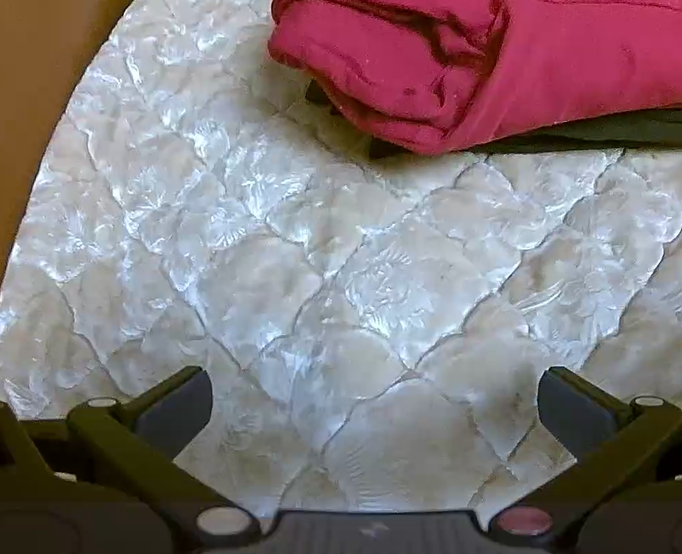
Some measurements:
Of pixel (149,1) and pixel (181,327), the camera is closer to pixel (181,327).
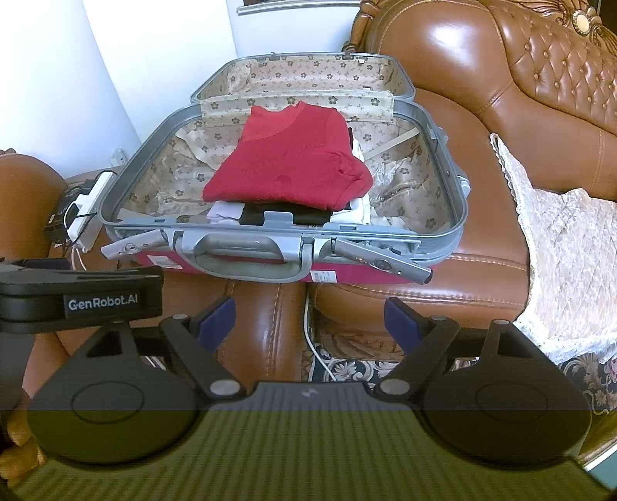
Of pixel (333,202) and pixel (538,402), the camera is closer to pixel (538,402).
